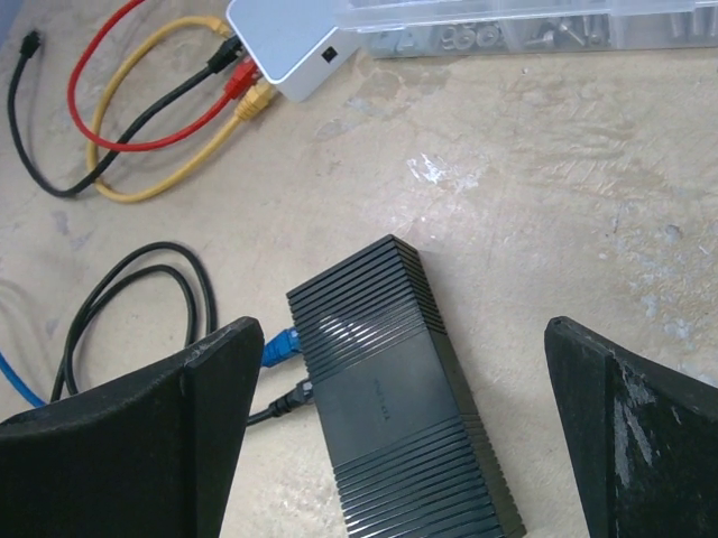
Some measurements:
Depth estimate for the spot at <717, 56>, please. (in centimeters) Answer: approx. 20.0 cm
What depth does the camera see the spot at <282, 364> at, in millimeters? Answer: approx. 278 mm
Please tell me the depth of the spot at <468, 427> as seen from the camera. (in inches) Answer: approx. 7.6 in
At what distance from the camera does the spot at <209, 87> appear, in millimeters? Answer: approx. 386 mm
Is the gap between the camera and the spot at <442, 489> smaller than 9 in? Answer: yep
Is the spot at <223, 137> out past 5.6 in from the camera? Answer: yep
